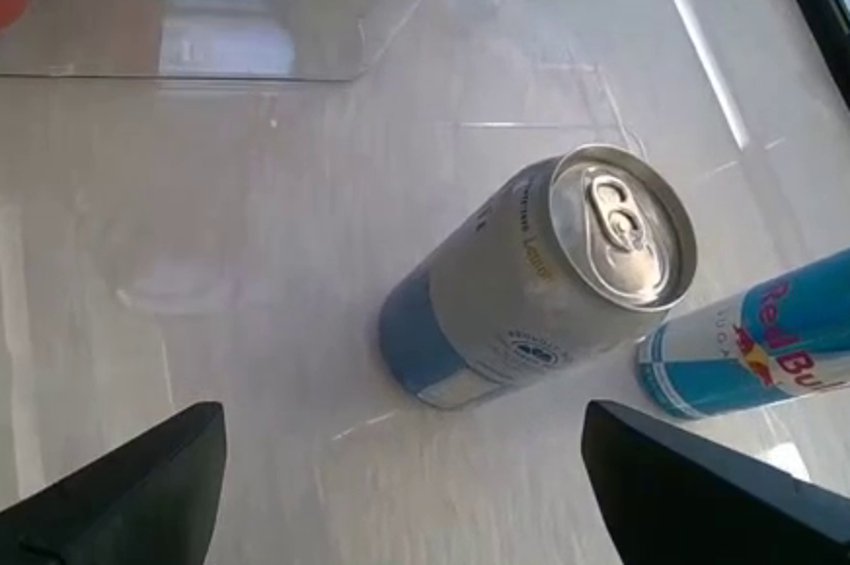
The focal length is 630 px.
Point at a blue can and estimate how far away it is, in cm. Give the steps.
Position in the image: (810, 328)
Edge pixels: (791, 271), (834, 386)
Apparent span = √((834 - 791)² + (386 - 271)²) = 123 px
True span ≈ 4.9 cm
Distance = focal length · true span / apparent span = 630 · 4.9 / 123 = 25.1 cm
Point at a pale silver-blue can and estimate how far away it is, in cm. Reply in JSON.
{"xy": [537, 277], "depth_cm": 18.0}
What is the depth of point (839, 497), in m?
0.07
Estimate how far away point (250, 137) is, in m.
0.30
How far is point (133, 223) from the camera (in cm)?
26.5
